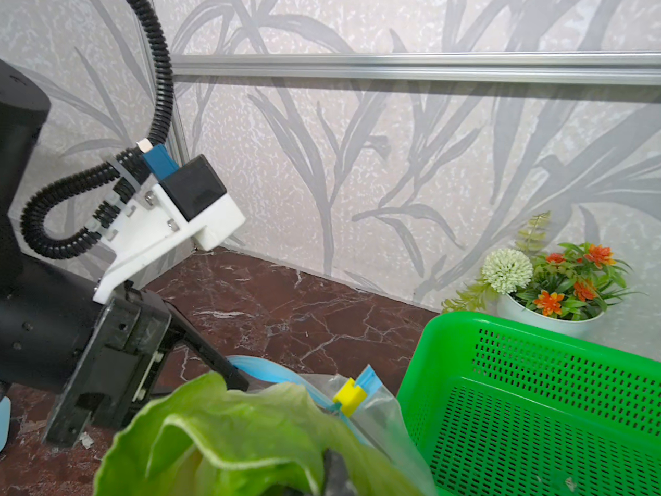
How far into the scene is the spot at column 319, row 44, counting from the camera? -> Around 0.596 m.
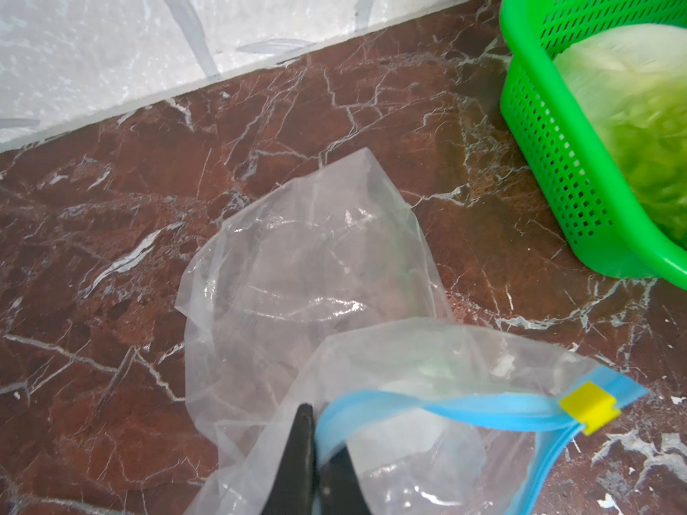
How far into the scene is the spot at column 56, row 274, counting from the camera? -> Around 0.288 m.
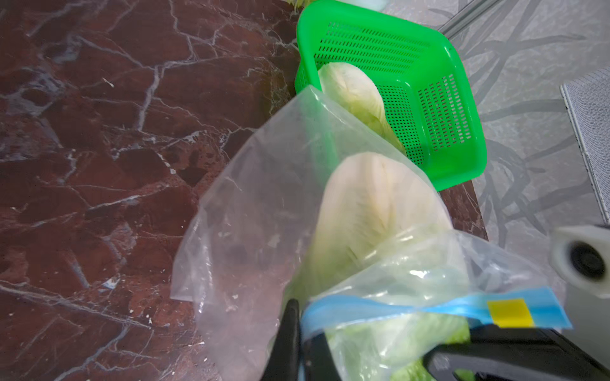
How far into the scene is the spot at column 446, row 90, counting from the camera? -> Around 0.444 m.
